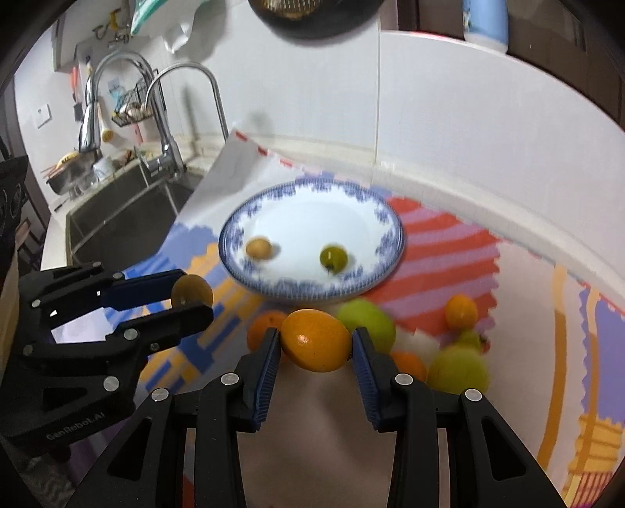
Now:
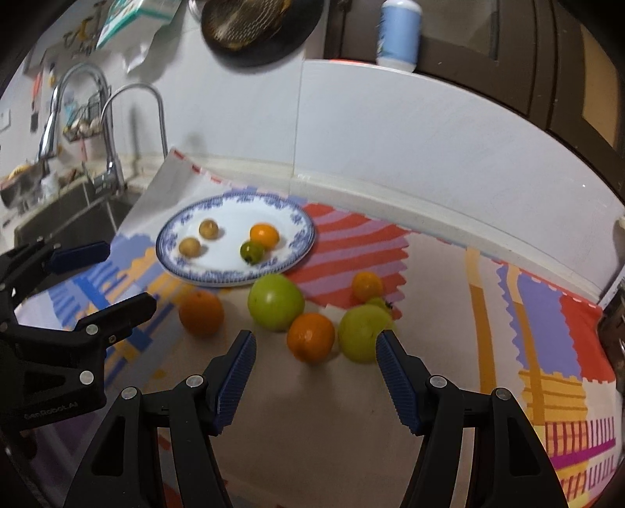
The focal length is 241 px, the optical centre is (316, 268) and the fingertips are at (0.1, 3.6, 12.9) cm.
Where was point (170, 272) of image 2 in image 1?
[235, 280]
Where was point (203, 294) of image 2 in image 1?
[276, 318]
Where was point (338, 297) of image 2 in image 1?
[428, 321]
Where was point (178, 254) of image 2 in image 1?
[245, 256]
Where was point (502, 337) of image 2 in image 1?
[575, 376]
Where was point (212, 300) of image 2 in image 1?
[286, 324]
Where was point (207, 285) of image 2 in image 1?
[280, 301]
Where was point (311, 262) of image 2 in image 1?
[400, 273]
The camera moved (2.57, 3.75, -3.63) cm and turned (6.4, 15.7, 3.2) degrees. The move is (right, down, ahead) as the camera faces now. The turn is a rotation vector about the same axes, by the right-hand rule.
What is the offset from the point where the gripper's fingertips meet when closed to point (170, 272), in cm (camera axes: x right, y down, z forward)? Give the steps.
In image 1: (235, 280)
Lens distortion: noticeable, but triangulation still works here
Corrected for the turn = (235, 280) rotated by (-6.4, -15.7, -3.2) degrees = (152, 319)
Shift in y = 319 - 272 = 47 px
Pixels from centre = 319 - 268 = 51 px
Depth = (focal length * move down - pixels from centre * move ahead) / shift = (241 * 3.75 - 51 * (-3.63)) / 47 = (903.75 - (-185.13)) / 47 = 1088.88 / 47 = 23.2 cm
Right of the camera: about -16.2 cm
Down from the camera: about 0.5 cm
Offset = (right, down, depth) - fingertips = (-16.2, 0.5, 23.2) - (0.1, 3.6, 12.9) = (-16.3, -3.1, 10.3) cm
Between the fingers? no
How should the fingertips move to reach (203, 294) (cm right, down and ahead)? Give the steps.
In image 1: (276, 318)
Lens distortion: small
Corrected for the turn = (276, 318) rotated by (-6.4, -15.7, -3.2) degrees = (204, 357)
Shift in y = 357 - 294 = 63 px
Pixels from centre = 357 - 268 = 89 px
Depth = (focal length * move down - pixels from centre * move ahead) / shift = (241 * 3.75 - 89 * (-3.63)) / 63 = (903.75 - (-323.07)) / 63 = 1226.82 / 63 = 19.5 cm
Right of the camera: about -10.0 cm
Down from the camera: about 2.3 cm
Offset = (right, down, depth) - fingertips = (-10.0, 2.3, 19.5) - (0.1, 3.6, 12.9) = (-10.1, -1.3, 6.6) cm
Between the fingers? no
